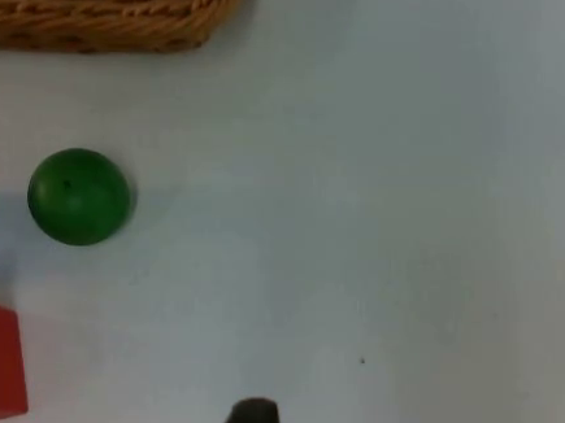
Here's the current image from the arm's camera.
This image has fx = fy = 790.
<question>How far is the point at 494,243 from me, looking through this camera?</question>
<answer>That's 0.372 m.</answer>
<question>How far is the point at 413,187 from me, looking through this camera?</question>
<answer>That's 0.384 m.</answer>
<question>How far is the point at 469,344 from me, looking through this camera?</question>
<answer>That's 0.358 m.</answer>
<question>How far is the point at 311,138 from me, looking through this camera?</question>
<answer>That's 0.396 m.</answer>
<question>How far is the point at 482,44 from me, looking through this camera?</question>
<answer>That's 0.405 m.</answer>
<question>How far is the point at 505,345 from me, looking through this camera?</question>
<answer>That's 0.356 m.</answer>
